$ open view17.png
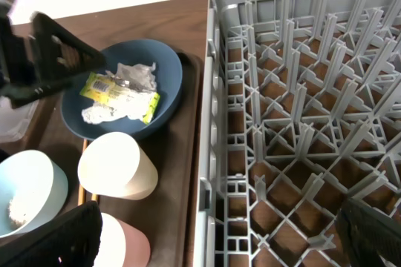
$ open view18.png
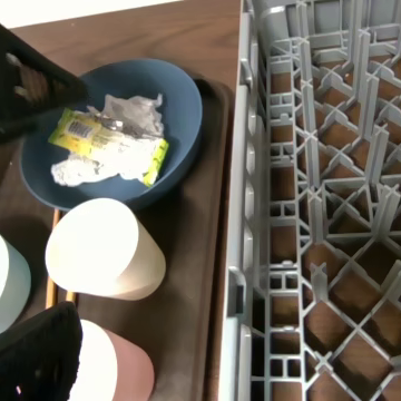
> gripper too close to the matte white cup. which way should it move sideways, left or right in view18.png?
Right.
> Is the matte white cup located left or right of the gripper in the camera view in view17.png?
Left.
